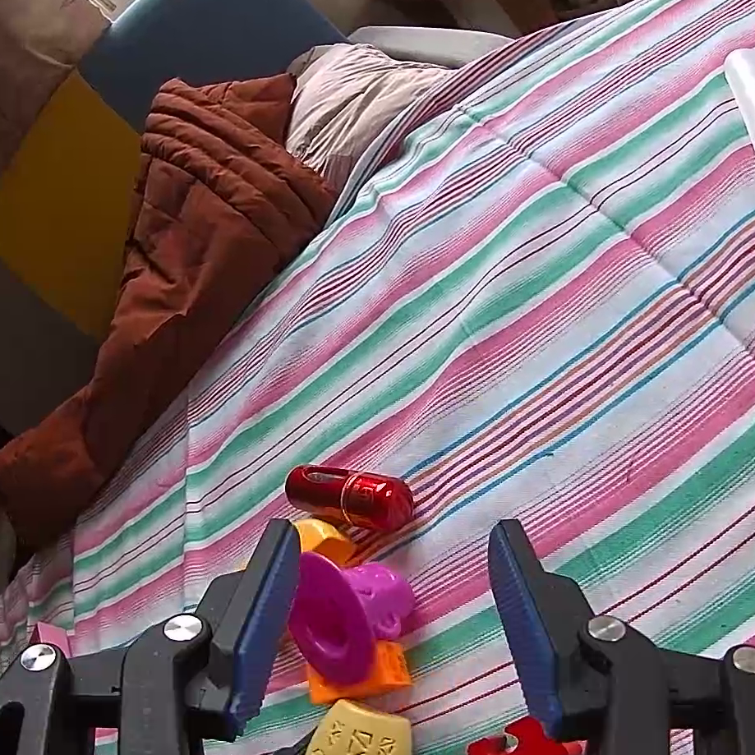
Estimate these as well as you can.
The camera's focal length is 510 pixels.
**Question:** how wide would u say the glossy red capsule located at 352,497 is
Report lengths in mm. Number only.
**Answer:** 28

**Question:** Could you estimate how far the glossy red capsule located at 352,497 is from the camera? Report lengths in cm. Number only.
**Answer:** 22.4

